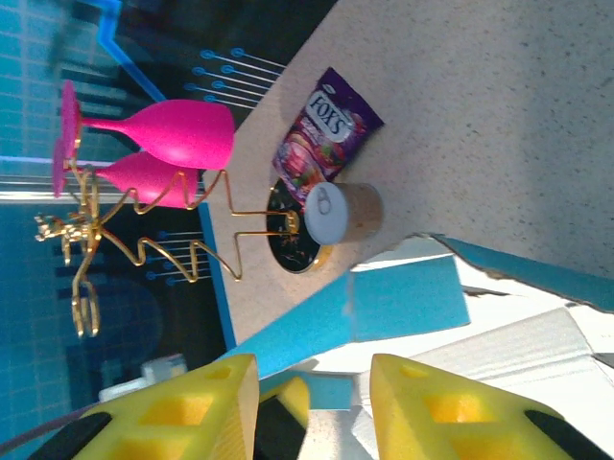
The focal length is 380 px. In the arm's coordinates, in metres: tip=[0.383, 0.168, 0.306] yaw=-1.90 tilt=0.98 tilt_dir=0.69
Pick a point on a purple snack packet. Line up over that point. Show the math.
Purple snack packet: pixel (336, 122)
Going straight down, the gripper lands at: (412, 342)
Gap right in the image ~ -0.275 m
Gap up in the image ~ 0.170 m
Image right, in the arm's axes = (cos(yaw), sin(yaw)) = (cos(-1.90), sin(-1.90)) = (-0.323, -0.946)
Image up, in the arm's axes = (-sin(yaw), cos(yaw)) = (0.946, -0.323)
Move = gap right * image right + gap up * image up = -0.275 * (-0.323, -0.946) + 0.170 * (0.946, -0.323) = (0.250, 0.205) m
Target = tip + move = (0.383, 0.168) + (0.250, 0.205) = (0.633, 0.373) m
Length of the move = sqrt(0.250**2 + 0.205**2) = 0.323 m
Already lined up (within 0.02 m)? 0.323 >= 0.02, so no
